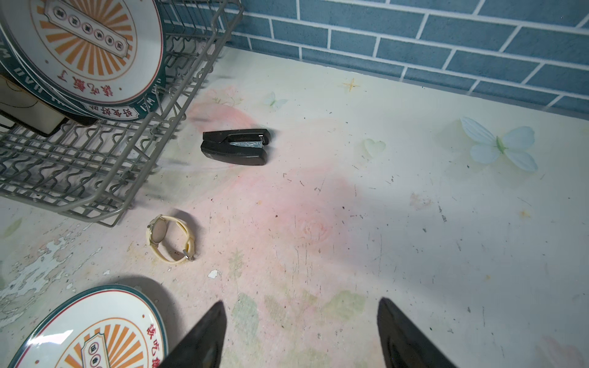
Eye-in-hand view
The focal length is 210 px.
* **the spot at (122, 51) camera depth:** 32.7 centimeters
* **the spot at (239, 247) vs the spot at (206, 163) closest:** the spot at (239, 247)
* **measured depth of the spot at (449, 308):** 23.7 centimeters
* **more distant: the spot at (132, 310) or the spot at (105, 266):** the spot at (105, 266)
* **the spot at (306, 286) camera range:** 25.6 centimeters
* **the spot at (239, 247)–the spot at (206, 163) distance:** 14.5 centimeters
